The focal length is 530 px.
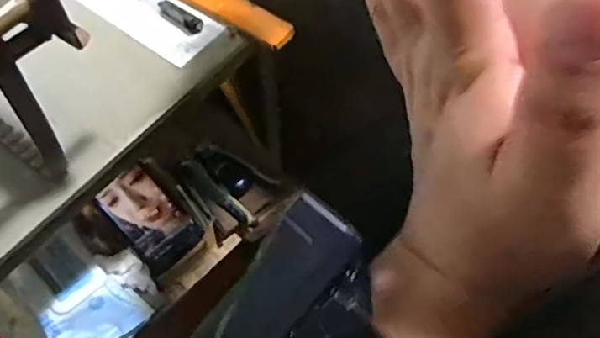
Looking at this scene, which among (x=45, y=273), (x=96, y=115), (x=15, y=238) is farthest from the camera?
(x=45, y=273)

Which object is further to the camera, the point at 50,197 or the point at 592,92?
the point at 50,197

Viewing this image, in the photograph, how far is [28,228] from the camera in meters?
0.422

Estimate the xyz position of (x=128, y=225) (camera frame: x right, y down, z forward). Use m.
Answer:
(-0.199, 0.066, 0.611)

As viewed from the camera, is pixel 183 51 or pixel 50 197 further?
pixel 183 51

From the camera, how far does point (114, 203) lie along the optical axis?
0.617 meters

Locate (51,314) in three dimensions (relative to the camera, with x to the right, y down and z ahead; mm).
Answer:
(-251, 147, 534)

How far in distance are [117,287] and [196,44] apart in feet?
0.924

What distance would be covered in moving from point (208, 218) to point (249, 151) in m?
0.152

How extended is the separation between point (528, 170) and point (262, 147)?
642 millimetres

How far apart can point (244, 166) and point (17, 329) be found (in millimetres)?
324

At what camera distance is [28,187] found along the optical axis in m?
0.439

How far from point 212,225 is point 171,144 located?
138 mm

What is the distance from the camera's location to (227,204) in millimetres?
664

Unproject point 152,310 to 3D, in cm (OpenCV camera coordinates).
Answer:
(-16.5, 15.9, 59.1)

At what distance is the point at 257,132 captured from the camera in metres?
0.767

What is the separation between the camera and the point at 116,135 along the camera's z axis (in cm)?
46.3

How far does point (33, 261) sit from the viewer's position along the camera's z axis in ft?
1.811

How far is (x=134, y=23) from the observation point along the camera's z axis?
52.1cm

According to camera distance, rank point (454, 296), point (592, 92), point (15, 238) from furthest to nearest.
point (15, 238)
point (454, 296)
point (592, 92)

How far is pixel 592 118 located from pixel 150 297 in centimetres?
55.4

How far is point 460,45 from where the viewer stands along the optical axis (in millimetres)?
160

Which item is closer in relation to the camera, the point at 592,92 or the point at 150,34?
the point at 592,92
